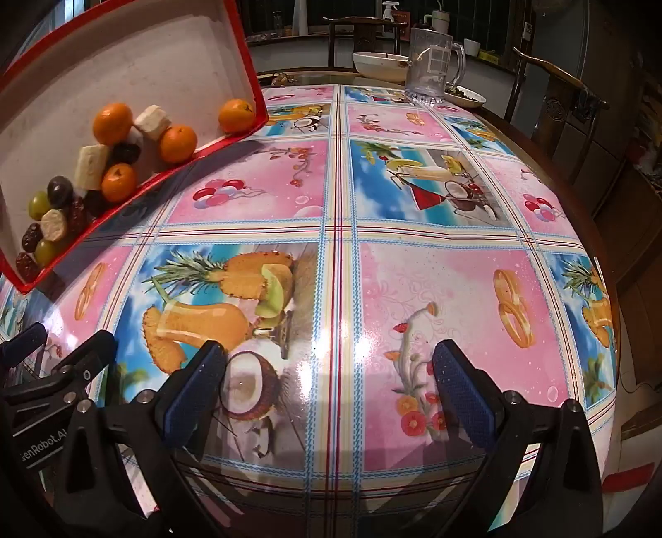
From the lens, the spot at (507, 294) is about 12.8 centimetres away.
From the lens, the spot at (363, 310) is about 12.6 centimetres away.
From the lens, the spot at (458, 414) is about 7.8 centimetres away.
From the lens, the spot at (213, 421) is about 9.2 centimetres away.
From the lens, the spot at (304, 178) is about 19.6 centimetres away.
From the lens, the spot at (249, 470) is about 8.0 centimetres away.
